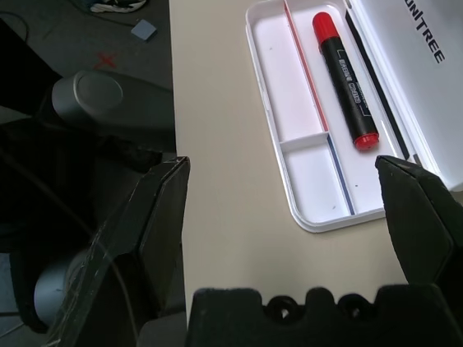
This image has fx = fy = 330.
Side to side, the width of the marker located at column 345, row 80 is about 1.7 centimetres.
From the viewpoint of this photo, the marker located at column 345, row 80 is 24.1 centimetres away.
